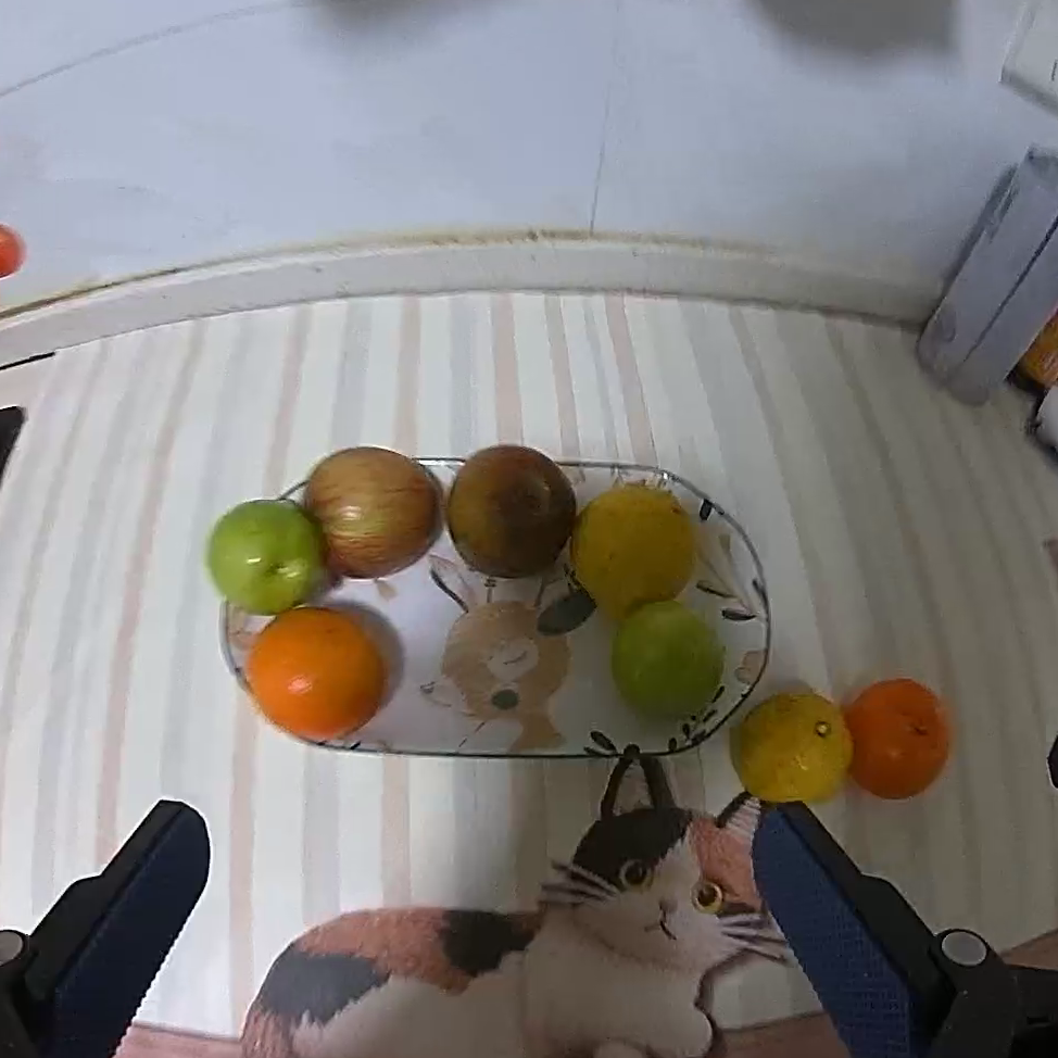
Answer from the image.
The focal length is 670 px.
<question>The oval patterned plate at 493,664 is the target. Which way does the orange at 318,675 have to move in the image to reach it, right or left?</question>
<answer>Right</answer>
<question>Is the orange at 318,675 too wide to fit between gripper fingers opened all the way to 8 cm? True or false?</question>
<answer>False</answer>
